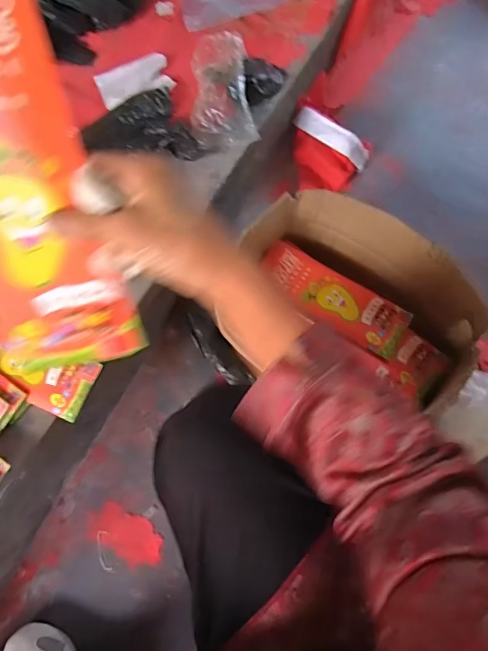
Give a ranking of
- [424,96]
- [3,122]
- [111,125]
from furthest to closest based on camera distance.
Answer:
1. [424,96]
2. [111,125]
3. [3,122]

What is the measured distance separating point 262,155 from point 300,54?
0.804ft

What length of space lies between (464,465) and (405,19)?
4.644 feet

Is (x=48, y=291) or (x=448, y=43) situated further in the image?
(x=448, y=43)

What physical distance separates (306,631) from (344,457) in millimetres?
129

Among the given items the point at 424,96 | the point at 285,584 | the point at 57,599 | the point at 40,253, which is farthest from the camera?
the point at 424,96

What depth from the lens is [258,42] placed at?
2.961 feet

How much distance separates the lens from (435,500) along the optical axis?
23.9 centimetres

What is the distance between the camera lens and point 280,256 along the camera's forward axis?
0.687 meters

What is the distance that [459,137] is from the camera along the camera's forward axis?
3.519 ft

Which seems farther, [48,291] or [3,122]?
[48,291]

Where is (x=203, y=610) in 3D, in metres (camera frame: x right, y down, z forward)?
(-0.033, 0.229, 0.334)

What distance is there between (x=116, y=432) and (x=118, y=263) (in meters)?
0.550

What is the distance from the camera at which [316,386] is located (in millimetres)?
256

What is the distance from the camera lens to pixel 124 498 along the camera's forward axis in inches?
28.46

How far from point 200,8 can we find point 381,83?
522 mm

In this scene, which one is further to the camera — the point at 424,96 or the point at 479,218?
the point at 424,96

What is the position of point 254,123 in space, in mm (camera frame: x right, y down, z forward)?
(21, -392, 808)

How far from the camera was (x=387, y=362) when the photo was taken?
611mm

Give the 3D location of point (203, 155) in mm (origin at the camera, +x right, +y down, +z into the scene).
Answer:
(-76, -319, 782)

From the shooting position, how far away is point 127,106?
77.8 centimetres

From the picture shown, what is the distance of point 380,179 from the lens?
1.002 meters

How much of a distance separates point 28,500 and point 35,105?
60.0 cm
